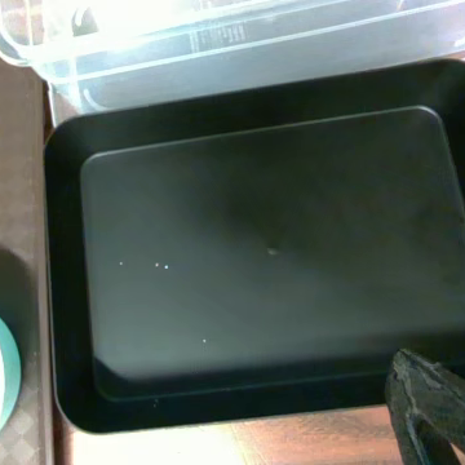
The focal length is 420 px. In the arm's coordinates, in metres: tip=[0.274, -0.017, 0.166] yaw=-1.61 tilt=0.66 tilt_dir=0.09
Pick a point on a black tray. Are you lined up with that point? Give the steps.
Black tray: pixel (295, 234)
Where the gripper would land if lowered straight down: (214, 348)
Error right in the picture: about 0.052 m
Error up in the picture: about 0.072 m
Picture right, in the arm's axes = (cos(yaw), sin(yaw)) = (cos(-1.61), sin(-1.61)) = (-0.039, -0.999)
Picture up, in the arm's axes = (-sin(yaw), cos(yaw)) = (0.999, -0.039)
Move = error right * picture right + error up * picture up = 0.052 * (-0.039, -0.999) + 0.072 * (0.999, -0.039) = (0.070, -0.055) m
Goal = tip + move = (0.274, -0.017) + (0.070, -0.055) = (0.344, -0.072) m
Length of the move = sqrt(0.070^2 + (-0.055)^2) = 0.089 m
Lined up (within 0.02 m)? 0.089 >= 0.02, so no
